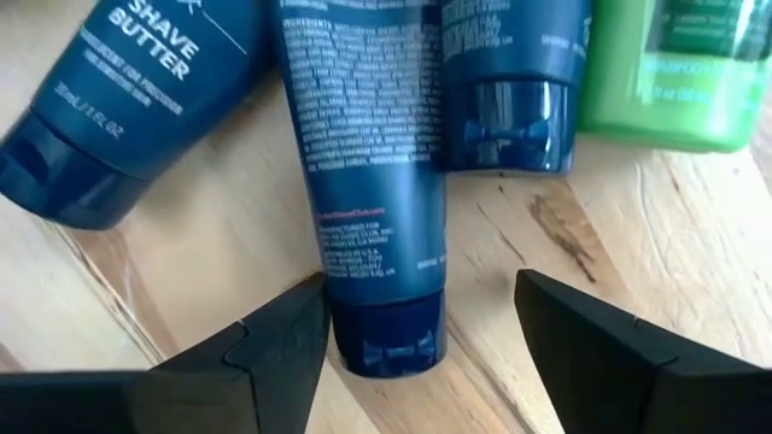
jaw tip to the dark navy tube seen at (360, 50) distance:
6 cm
